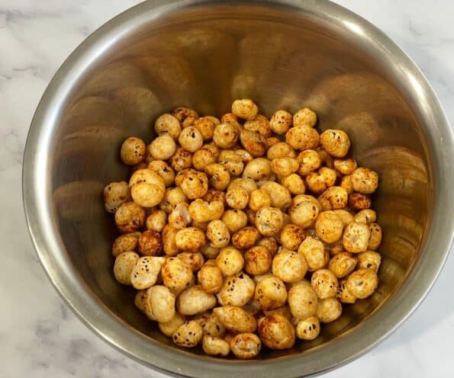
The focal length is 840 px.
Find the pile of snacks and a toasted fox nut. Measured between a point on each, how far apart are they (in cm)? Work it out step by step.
Pile of snacks: at (243, 227), depth ≈ 45.4 cm
Toasted fox nut: at (236, 318), depth ≈ 42.1 cm
Difference across the image ≈ 4.4 cm
Depth difference = 45.4 − 42.1 = 3.3 cm
Distance = √(difference across the image² + depth difference²) = √(4.4² + 3.3²) = 5.5 cm
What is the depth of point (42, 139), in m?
0.40
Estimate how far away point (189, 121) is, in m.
0.49
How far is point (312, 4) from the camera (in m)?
0.44
